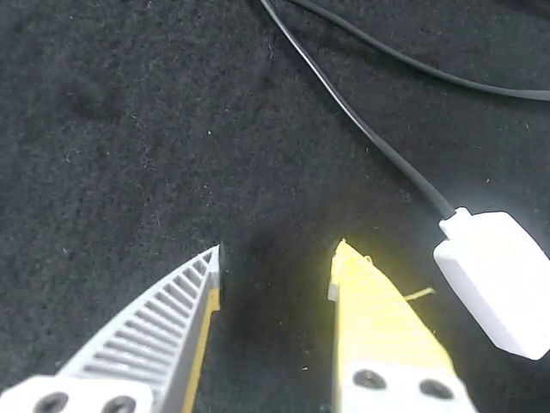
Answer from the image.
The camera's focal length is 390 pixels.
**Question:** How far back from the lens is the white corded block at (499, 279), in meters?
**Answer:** 0.134 m.

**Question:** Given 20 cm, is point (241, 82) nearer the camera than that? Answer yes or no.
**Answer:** yes

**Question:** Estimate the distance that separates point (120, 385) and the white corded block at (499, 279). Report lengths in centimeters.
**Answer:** Close to 12.4 cm.

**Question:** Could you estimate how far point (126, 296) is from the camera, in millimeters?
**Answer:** 137 mm or so.

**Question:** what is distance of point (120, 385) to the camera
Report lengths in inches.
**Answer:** Point (120, 385) sits about 2.7 in away.

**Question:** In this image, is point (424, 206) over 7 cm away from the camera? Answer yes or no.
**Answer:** yes

